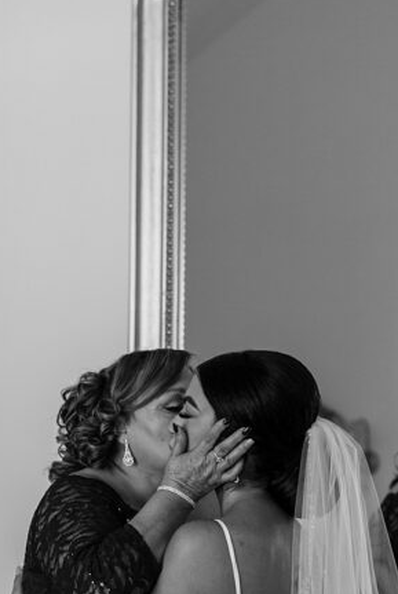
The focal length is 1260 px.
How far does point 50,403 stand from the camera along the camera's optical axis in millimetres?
2766

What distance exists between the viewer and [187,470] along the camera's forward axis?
6.17ft

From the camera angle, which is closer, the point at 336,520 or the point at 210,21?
the point at 336,520

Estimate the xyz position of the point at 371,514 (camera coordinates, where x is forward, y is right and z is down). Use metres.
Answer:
(1.86, 0.26, 0.32)

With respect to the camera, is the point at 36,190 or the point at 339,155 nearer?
the point at 339,155

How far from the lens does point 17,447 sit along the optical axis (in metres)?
2.82

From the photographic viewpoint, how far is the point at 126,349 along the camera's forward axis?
2.62m

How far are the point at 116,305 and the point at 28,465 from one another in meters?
0.43

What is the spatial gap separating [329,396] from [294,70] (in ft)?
2.03

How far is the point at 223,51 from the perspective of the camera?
2.54 metres

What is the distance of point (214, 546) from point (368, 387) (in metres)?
0.60

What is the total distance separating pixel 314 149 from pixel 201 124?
262 millimetres

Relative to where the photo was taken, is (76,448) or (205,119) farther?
(205,119)

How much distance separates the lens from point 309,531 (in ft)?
5.79

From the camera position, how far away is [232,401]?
190cm

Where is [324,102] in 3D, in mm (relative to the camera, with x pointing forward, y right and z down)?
(2402, 233, -357)

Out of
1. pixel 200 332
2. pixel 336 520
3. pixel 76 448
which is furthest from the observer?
pixel 200 332

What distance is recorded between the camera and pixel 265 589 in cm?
180

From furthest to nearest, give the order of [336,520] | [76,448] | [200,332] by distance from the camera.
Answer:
[200,332]
[76,448]
[336,520]

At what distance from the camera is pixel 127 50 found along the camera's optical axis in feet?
8.83

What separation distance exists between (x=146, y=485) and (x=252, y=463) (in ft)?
1.00

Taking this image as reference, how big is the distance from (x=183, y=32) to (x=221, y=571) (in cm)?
122

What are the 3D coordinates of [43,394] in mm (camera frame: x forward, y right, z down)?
(2778, -342, 215)
